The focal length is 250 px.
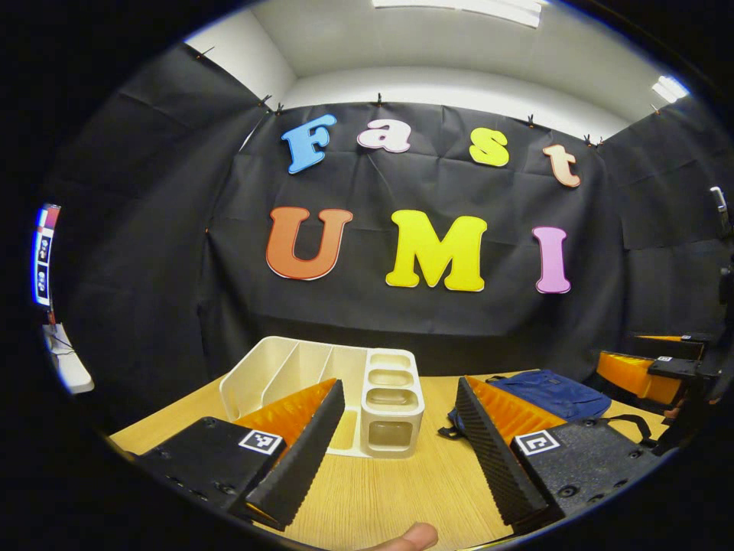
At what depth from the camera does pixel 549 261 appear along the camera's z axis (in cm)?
68.6

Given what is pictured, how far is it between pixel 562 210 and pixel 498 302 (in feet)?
1.64

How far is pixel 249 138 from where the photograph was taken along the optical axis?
0.81 metres

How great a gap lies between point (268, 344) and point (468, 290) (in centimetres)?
62.0

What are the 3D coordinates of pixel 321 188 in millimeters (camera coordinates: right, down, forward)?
(-171, -347, 805)

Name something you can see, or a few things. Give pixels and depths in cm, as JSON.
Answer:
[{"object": "white bookshelf", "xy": [353, 373], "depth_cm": 47.9}]

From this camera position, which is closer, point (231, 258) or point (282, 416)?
point (282, 416)

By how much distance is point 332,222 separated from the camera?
30.92 inches

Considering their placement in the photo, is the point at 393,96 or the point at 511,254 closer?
the point at 511,254

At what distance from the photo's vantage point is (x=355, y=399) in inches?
18.46

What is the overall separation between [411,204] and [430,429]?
2.465 feet

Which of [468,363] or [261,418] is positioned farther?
[468,363]

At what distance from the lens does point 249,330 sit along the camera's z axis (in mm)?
746

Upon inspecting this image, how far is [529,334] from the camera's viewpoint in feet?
2.32

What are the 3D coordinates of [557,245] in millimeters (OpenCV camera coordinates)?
(688, -132, 678)

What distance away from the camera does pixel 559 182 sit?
0.68 m

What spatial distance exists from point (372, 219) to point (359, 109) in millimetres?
661

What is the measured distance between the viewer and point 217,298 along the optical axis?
75.6 cm
